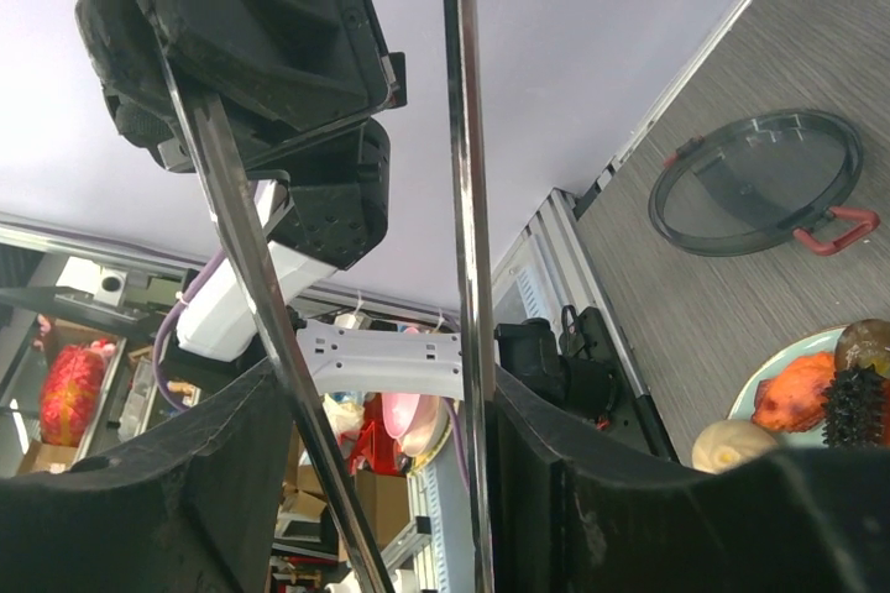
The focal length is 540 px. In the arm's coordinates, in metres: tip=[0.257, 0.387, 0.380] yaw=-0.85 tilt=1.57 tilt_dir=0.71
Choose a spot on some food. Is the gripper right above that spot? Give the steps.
Food: pixel (788, 400)
Going straight down, the gripper lands: right of the image
Gap right in the image ≈ -0.071 m
Gap up in the image ≈ 0.104 m
Image right, in the arm's axes = (cos(yaw), sin(yaw)) = (cos(-0.85), sin(-0.85)) = (0.660, -0.751)
Image up, in the arm's axes = (-sin(yaw), cos(yaw)) = (0.751, 0.660)
Move = gap right × image right + gap up × image up = -0.071 × (0.660, -0.751) + 0.104 × (0.751, 0.660) = (0.031, 0.122) m
New position = tip + move = (0.257, 0.387) + (0.031, 0.122) = (0.288, 0.509) m
Length of the move = √(0.031² + 0.122²) = 0.126 m
Lined up (within 0.02 m)? 0.126 ≥ 0.02, so no
